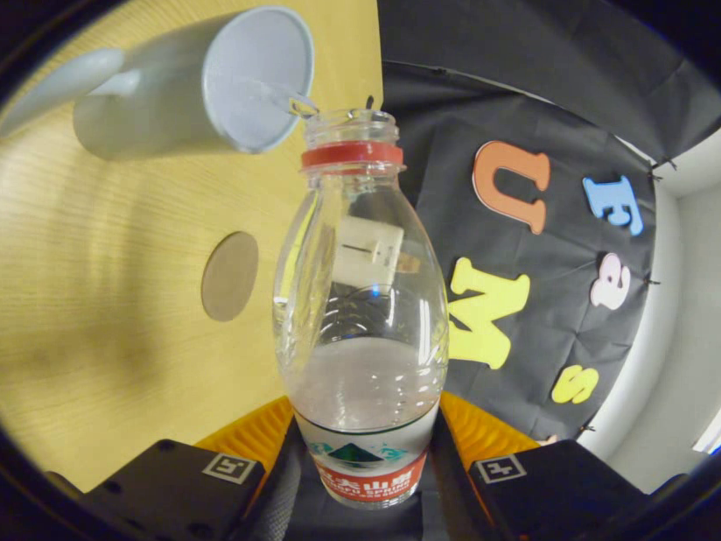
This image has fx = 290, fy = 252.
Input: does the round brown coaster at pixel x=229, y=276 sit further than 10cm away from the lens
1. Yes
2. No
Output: 1
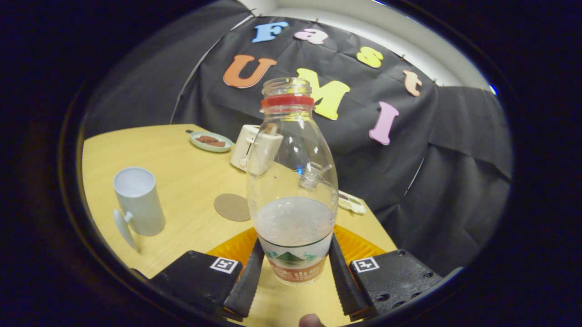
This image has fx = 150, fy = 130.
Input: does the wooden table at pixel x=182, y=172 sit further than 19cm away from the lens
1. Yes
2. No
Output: 1
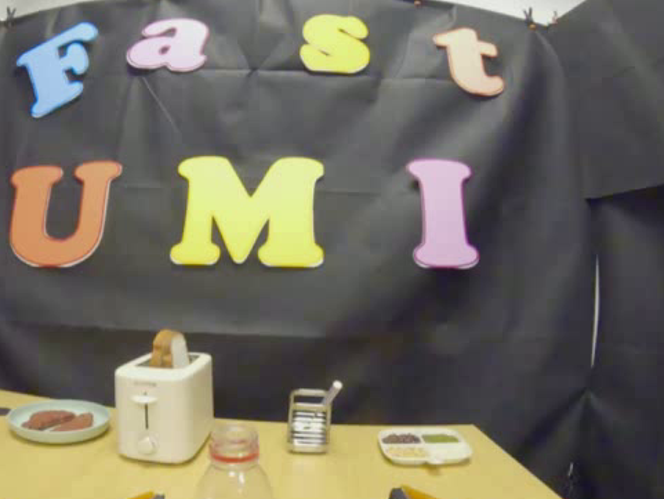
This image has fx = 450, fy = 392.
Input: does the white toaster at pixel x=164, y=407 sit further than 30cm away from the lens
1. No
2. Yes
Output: 2
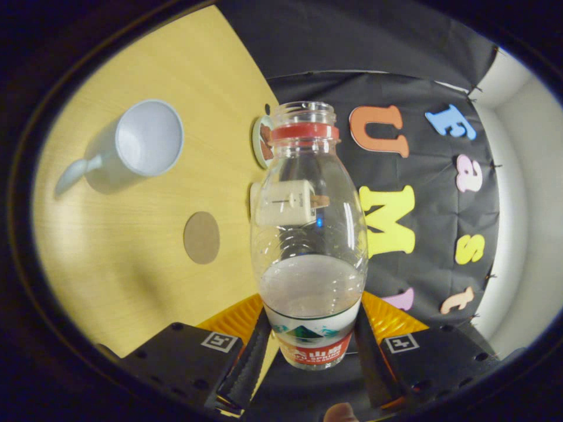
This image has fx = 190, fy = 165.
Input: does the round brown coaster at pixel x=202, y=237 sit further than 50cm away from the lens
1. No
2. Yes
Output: 1
